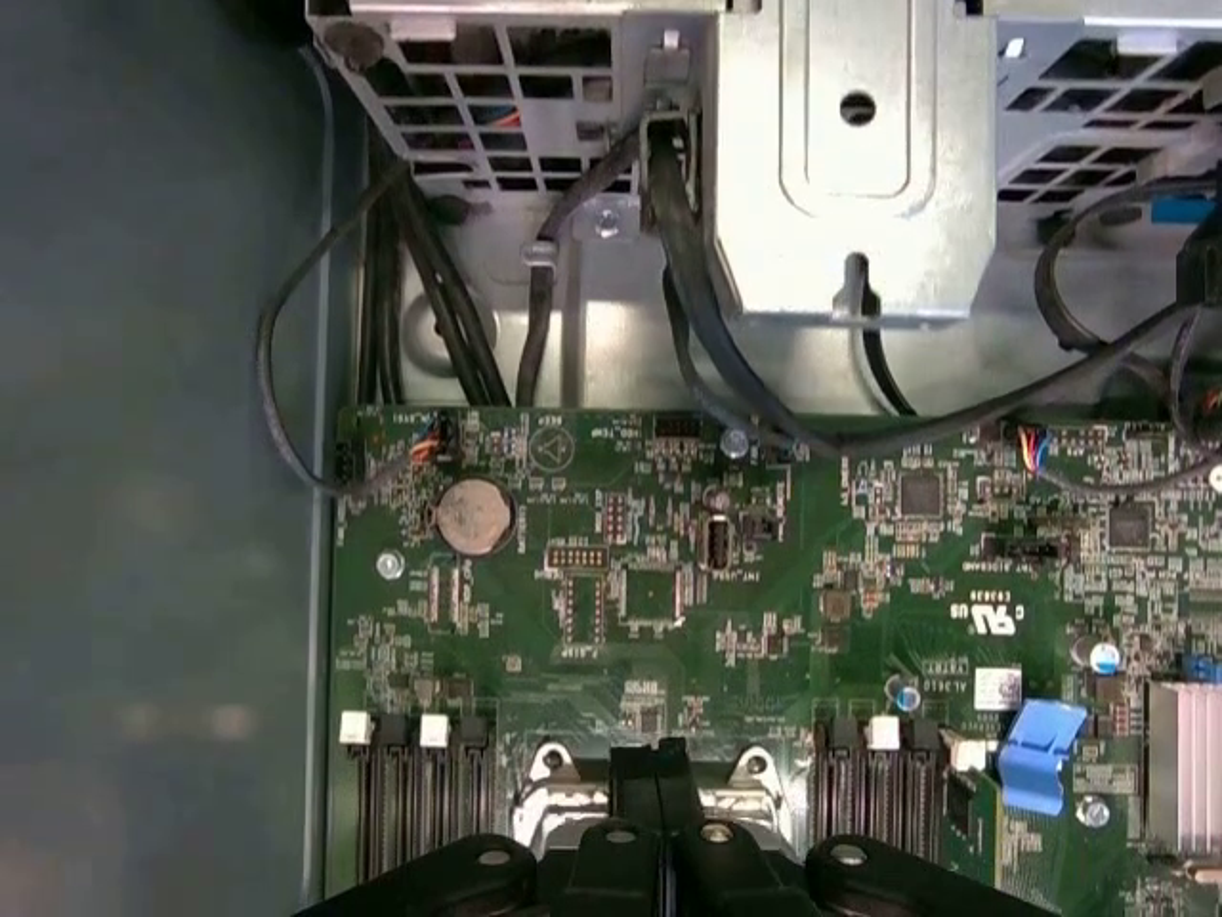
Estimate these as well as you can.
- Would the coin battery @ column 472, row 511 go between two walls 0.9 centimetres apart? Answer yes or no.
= No
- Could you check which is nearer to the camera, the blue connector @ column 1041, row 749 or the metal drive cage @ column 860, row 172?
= metal drive cage
